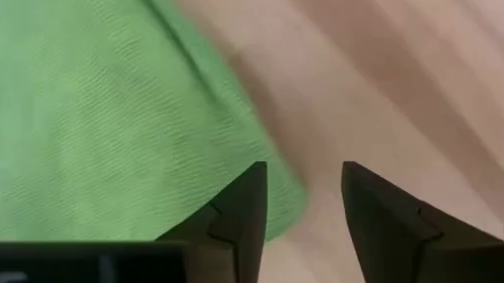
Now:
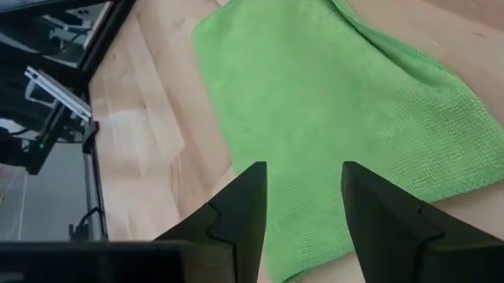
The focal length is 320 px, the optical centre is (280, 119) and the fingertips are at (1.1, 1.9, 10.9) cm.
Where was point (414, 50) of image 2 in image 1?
[206, 41]
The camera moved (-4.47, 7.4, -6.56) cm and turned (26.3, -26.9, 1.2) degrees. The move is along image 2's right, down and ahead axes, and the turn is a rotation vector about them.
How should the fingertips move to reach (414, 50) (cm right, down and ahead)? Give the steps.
In image 1: (206, 41)
Lens distortion: small
Without the rotation = (206, 41) rotated by (-26.3, 26.9, -1.2) degrees = (362, 193)
Shift in y = 193 - 50 = 143 px
Pixels from centre = 193 - 119 = 74 px
Depth = (focal length * move down - pixels from centre * move ahead) / shift = (320 * 7.4 - 74 * (-6.56)) / 143 = (2368 - (-485.44)) / 143 = 2853.44 / 143 = 20.0 cm
Right of the camera = (x - centre x) * depth / focal length = (414 - 280) * 20.0 / 320 = 8.4 cm
Down from the camera = (y - centre y) * depth / focal length = (50 - 119) * 20.0 / 320 = -4.3 cm
From the fingertips = (right, down, depth) - fingertips = (8.4, -4.3, 20.0) - (1.1, 1.9, 10.9) = (7.3, -6.2, 9.1) cm
Would the fingertips close on that exact spot? no
